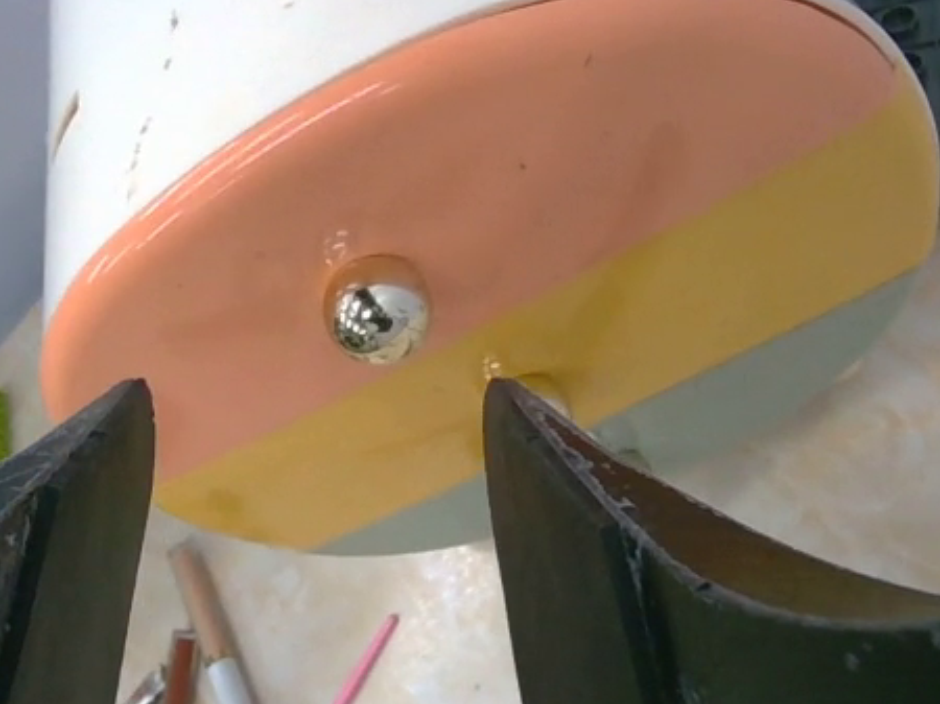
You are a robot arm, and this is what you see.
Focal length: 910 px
How much distance separates the camera from the shiny round knob at (377,301), in mm? Answer in JSON.
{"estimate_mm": 185}
To grasp the shiny round knob at (377,301), what opening width is needed, in mm? Answer in JSON.
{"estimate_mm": 21}
how far between the pink stick at (370,656) and the shiny round knob at (377,301)
Give it in mm. Answer in JSON.
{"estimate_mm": 257}
Give me the depth of the pink stick. Give it in mm. Answer in JSON.
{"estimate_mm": 387}
